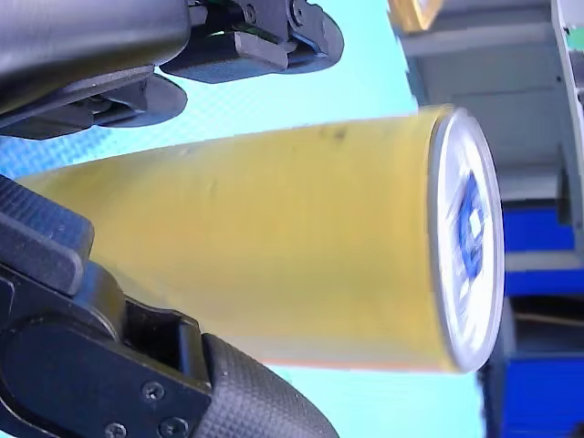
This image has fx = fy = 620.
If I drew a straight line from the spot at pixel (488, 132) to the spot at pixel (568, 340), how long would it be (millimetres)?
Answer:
About 1083mm.
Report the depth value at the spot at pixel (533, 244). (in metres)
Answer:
About 2.244m from the camera.
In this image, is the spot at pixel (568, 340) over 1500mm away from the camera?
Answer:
yes
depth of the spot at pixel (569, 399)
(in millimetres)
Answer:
I'd say 2301mm.
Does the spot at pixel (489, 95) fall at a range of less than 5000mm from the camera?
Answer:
yes
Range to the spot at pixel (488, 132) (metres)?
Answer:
Close to 2.141m.
